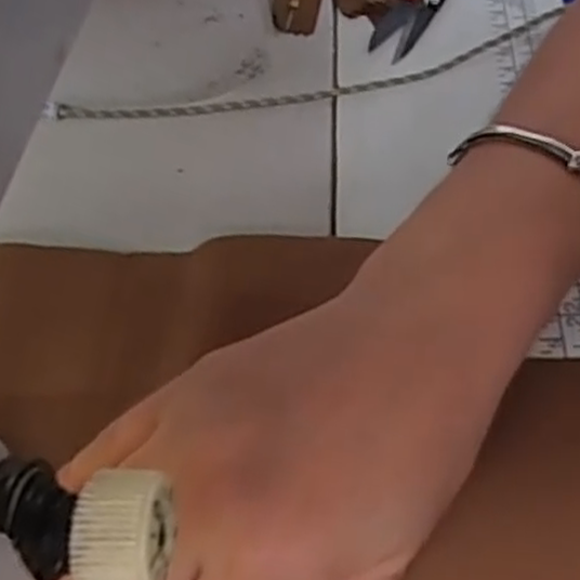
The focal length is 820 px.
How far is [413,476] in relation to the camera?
216 mm

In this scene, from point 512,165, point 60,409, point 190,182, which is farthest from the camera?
point 190,182

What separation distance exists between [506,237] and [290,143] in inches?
5.58

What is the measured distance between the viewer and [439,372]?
8.71 inches

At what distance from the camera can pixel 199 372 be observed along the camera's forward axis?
0.804 feet

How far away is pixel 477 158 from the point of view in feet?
0.857

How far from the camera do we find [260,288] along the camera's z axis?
0.301 metres

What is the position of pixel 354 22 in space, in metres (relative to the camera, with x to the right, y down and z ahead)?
(0.031, -0.130, 0.387)

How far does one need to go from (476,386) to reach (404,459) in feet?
0.093

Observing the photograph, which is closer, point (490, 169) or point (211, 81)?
point (490, 169)

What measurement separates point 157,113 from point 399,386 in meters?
0.204

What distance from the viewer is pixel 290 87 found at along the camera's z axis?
0.369 m

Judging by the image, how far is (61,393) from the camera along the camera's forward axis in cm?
29.5

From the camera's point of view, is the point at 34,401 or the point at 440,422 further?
the point at 34,401

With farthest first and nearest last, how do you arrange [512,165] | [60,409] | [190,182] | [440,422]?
[190,182], [60,409], [512,165], [440,422]

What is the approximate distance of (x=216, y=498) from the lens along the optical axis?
0.210m

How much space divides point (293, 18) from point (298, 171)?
0.102 m

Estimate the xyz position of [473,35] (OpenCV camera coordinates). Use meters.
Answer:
(0.085, -0.118, 0.366)

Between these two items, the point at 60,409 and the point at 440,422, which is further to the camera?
the point at 60,409

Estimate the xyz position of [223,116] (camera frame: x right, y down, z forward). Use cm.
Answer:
(-3.0, -7.8, 36.4)

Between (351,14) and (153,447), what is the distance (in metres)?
0.246

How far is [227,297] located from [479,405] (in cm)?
11.1

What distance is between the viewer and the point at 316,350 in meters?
0.228
